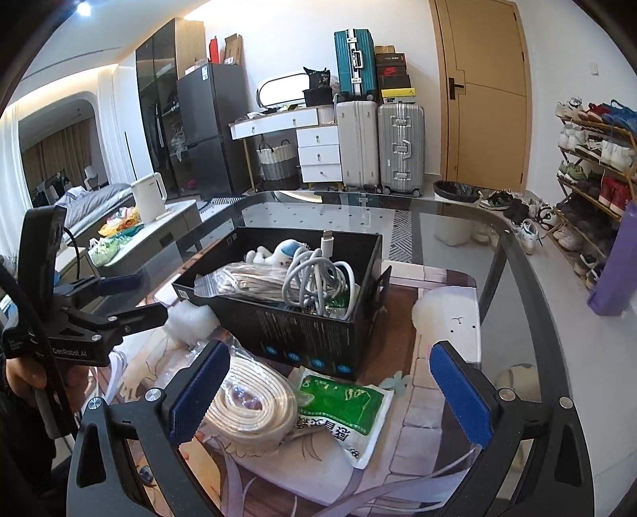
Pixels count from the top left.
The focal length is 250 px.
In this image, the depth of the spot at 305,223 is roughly 0.5 m.
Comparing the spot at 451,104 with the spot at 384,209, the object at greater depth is the spot at 451,104.
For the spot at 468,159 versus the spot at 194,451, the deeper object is the spot at 468,159.
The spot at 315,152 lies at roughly 1.8 m from the camera.
